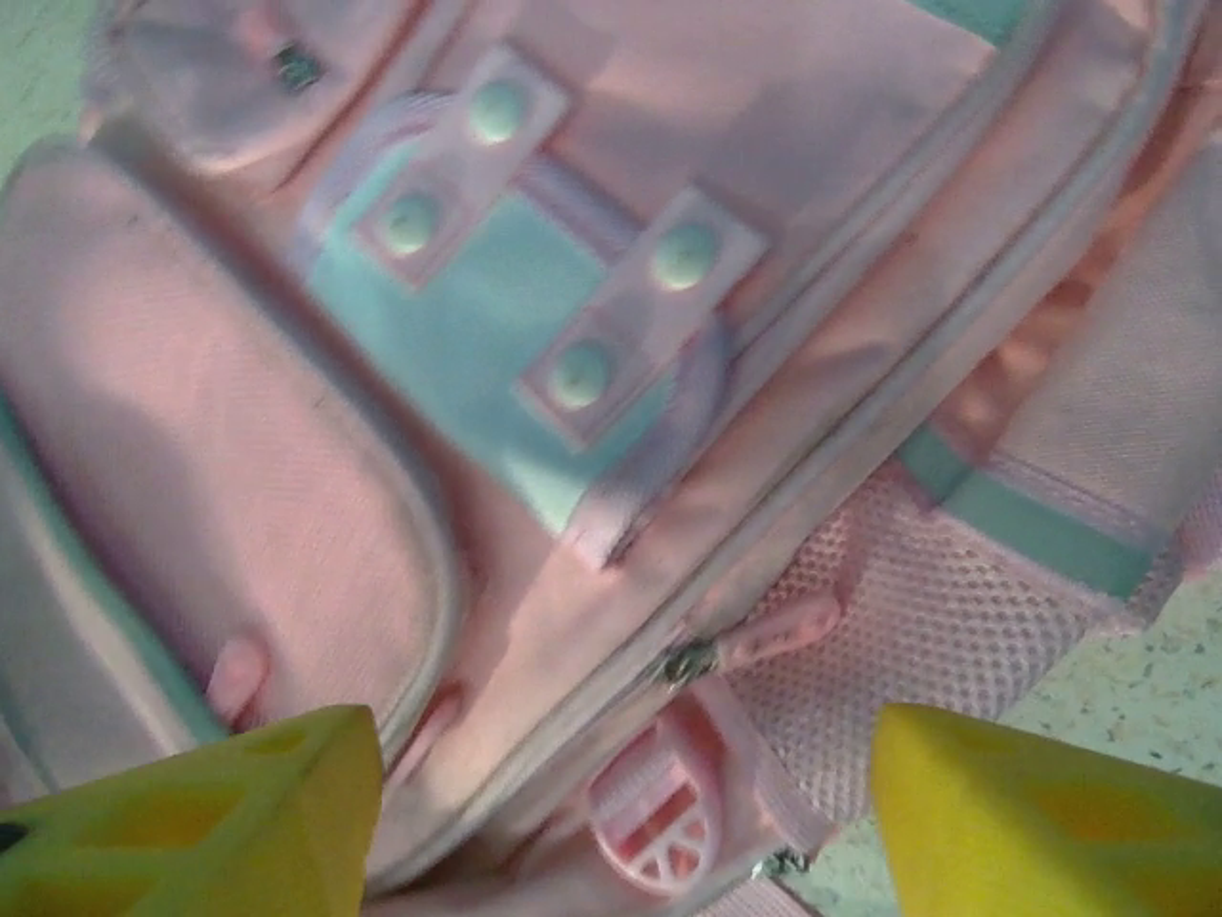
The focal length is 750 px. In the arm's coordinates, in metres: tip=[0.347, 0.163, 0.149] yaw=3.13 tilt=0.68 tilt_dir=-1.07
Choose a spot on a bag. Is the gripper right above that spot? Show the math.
Bag: pixel (617, 392)
Where the gripper would land: (753, 663)
Gap right in the picture: about -0.023 m
Gap up in the picture: about 0.058 m
Picture right, in the arm's axes = (cos(yaw), sin(yaw)) = (cos(3.13), sin(3.13)) = (-1.000, 0.012)
Picture up, in the arm's axes = (-sin(yaw), cos(yaw)) = (-0.012, -1.000)
Move = gap right * picture right + gap up * picture up = -0.023 * (-1.000, 0.012) + 0.058 * (-0.012, -1.000) = (0.022, -0.058) m
Goal = tip + move = (0.347, 0.163) + (0.022, -0.058) = (0.369, 0.105) m
Distance to move = sqrt(0.022^2 + (-0.058)^2) = 0.062 m
Lined up (within 0.02 m)? 0.062 >= 0.02, so no
